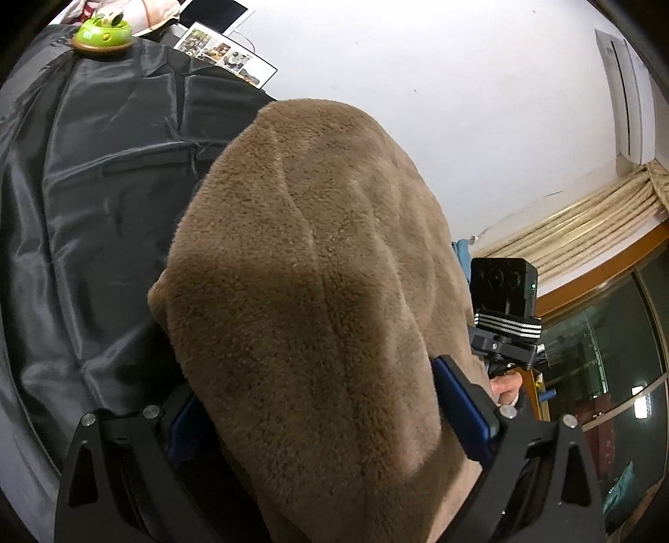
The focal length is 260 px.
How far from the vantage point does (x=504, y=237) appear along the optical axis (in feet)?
4.173

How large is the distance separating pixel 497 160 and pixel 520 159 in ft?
0.455

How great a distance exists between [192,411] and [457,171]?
1239mm

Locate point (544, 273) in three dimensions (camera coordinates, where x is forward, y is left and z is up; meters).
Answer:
(1.044, -1.180, 0.060)

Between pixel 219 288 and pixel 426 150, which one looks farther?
pixel 426 150

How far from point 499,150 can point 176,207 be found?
1.250 metres

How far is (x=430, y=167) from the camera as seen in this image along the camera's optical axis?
0.983 meters

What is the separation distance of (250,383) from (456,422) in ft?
0.239

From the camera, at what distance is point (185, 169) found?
121 mm

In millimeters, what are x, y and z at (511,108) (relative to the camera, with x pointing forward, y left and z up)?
(667, -756, 731)

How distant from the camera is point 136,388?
69mm

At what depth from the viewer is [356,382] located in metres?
0.063

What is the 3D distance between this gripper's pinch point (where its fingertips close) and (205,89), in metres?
0.234

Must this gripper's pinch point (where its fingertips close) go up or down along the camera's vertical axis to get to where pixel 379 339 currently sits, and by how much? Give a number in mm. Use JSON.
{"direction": "up", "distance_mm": 21}

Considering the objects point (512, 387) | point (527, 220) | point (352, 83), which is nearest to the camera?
point (512, 387)

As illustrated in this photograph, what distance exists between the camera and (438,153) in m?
0.919

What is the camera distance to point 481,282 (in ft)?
0.891

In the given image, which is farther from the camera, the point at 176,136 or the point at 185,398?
the point at 176,136

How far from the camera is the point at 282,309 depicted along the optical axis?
6.4 cm

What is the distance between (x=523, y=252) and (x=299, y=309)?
5.278 feet

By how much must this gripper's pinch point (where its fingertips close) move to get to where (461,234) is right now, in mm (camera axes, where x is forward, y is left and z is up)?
(1175, -751, 318)

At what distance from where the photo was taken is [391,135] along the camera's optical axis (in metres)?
0.877

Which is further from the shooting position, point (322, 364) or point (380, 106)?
point (380, 106)

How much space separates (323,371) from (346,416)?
0.014m

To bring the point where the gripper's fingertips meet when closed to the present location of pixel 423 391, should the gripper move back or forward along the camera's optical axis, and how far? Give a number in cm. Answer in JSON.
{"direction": "back", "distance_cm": 5.8}

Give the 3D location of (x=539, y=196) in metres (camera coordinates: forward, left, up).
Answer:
(0.990, -1.151, 0.486)

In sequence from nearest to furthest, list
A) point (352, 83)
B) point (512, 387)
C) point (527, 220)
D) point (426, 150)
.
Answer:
point (512, 387)
point (352, 83)
point (426, 150)
point (527, 220)
